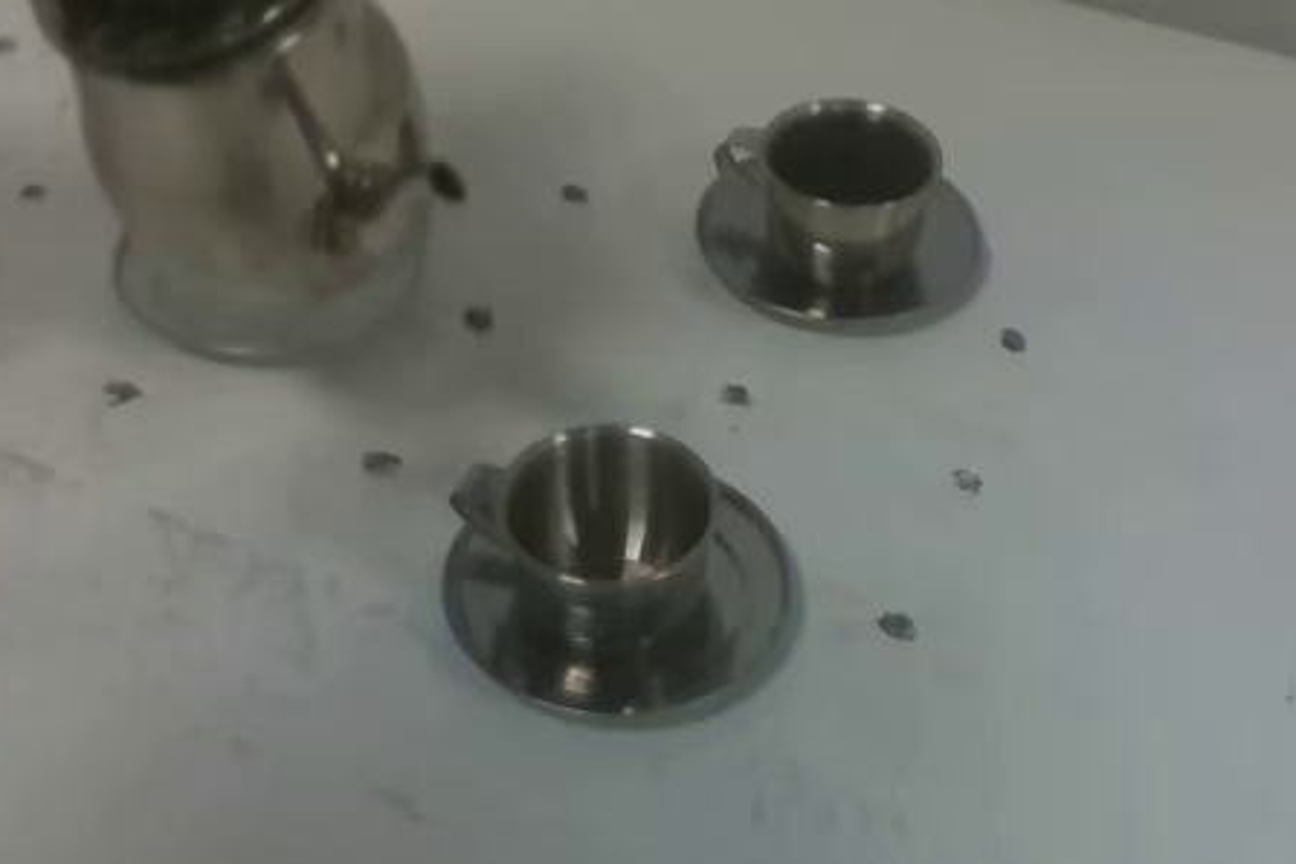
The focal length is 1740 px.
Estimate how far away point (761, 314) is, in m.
0.567
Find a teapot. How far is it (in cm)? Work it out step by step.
Position in the image: (262, 149)
Endpoints: (101, 188), (417, 92)
Size in pixels = sqrt((417 - 101)**2 + (188 - 92)**2) = 330 px
Actual size ~ 9.1 cm
Depth = focal length * actual size / size in pixels = 1740 * 9.1 / 330 = 48.0 cm
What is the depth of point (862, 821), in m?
0.439
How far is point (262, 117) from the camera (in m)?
0.453
